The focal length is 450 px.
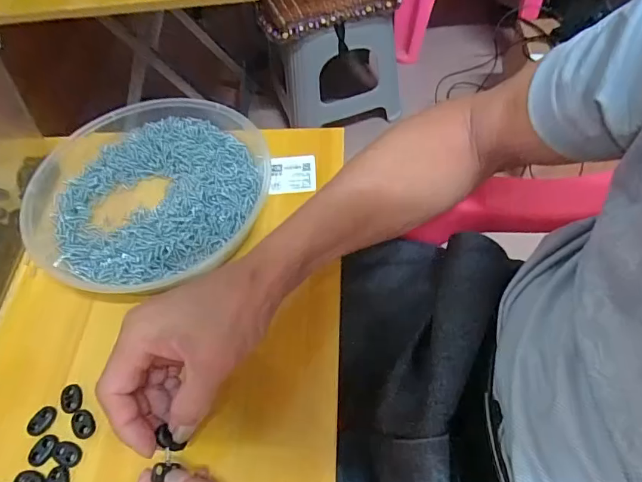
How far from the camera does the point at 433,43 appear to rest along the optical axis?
1.266m

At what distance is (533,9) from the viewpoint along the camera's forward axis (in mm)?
1103

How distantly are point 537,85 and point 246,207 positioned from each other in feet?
0.859

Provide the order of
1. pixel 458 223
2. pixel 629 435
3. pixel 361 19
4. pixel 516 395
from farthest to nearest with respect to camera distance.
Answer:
pixel 361 19, pixel 458 223, pixel 516 395, pixel 629 435

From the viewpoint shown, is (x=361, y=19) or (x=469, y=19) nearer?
(x=361, y=19)

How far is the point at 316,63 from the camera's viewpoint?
102.7 cm

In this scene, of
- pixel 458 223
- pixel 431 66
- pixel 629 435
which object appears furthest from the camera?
pixel 431 66

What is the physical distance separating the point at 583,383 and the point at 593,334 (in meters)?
0.029

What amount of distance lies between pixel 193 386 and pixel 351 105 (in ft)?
3.241

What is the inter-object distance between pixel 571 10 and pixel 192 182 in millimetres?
1393

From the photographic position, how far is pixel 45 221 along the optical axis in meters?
0.428

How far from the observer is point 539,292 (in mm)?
336

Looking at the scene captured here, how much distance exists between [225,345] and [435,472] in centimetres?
15.9

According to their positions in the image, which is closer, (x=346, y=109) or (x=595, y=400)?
(x=595, y=400)

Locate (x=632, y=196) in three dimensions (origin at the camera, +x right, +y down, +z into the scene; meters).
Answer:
(0.196, -0.028, 0.282)

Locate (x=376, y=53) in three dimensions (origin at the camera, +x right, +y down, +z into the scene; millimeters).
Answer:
(130, -439, 1051)

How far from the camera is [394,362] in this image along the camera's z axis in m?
0.389

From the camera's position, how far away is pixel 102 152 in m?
0.471

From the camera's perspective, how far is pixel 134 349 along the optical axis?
260 millimetres

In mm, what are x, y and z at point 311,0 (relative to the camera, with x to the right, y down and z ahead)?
(-20, -509, 947)

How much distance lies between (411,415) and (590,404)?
0.412ft

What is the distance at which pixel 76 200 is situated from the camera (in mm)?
450

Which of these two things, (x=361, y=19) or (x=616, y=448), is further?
(x=361, y=19)
